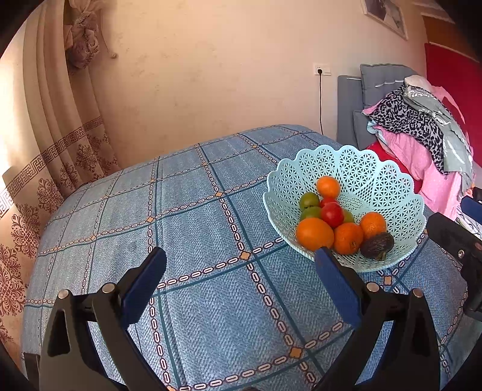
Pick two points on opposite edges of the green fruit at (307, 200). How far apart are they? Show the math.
Actual size ≈ 2.8 cm
Edges: (298, 203), (318, 197)
Apparent size = √((318 − 298)² + (203 − 197)²) = 21 px
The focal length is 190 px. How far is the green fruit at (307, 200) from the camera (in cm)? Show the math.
Distance = focal length × actual size ÷ apparent size = 190 × 2.8 ÷ 21 = 25.3 cm
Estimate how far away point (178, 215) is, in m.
0.292
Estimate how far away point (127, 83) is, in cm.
78.6
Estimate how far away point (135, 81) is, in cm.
79.8
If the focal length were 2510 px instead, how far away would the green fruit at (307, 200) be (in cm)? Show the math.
Distance = focal length × actual size ÷ apparent size = 2510 × 2.8 ÷ 21 = 334.7 cm
